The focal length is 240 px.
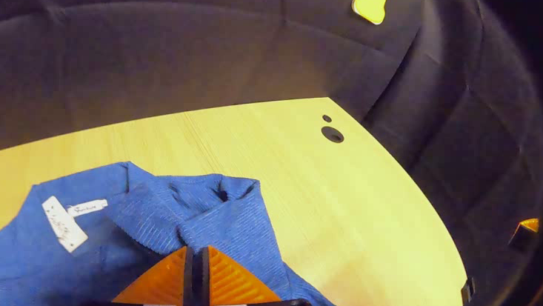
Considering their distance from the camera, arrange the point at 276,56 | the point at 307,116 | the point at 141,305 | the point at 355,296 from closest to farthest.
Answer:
the point at 141,305 < the point at 355,296 < the point at 276,56 < the point at 307,116

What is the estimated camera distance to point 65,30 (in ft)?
0.496

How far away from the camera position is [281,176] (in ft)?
1.294

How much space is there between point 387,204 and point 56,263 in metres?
0.529

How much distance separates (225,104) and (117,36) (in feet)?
0.820

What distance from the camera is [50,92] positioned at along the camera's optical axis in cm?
19.1

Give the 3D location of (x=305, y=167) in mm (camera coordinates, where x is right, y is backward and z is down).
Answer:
(63, -430, 29)

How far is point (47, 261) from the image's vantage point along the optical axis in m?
0.134

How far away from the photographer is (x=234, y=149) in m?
0.406

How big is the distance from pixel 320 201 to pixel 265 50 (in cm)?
28.8

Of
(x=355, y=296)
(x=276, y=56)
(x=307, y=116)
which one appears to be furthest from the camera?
(x=307, y=116)

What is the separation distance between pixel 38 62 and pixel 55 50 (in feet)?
0.091

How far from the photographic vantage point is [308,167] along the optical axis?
0.433m

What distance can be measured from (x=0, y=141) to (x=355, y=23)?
0.633 meters

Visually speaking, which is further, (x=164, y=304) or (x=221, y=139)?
(x=221, y=139)

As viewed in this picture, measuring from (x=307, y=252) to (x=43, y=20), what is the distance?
0.458m

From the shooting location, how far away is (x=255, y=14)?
0.294m

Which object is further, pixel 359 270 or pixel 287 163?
pixel 287 163

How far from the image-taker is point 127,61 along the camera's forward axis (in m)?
0.240

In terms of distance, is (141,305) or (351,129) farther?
(351,129)

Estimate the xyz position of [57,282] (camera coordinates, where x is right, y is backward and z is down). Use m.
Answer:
(-0.194, -0.124, 0.146)

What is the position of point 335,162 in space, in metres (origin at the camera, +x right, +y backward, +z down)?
(0.132, -0.470, 0.020)

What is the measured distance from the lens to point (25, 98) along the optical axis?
0.167 metres
